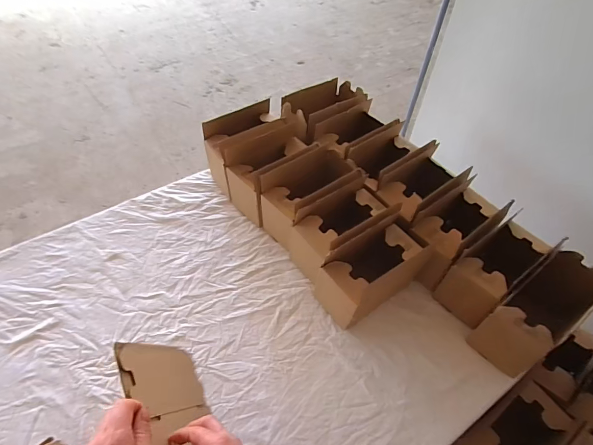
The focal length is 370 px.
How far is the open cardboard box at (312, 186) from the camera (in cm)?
84.9
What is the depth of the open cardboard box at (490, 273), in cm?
75.9
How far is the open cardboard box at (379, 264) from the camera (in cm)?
74.4
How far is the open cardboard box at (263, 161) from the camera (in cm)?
89.7
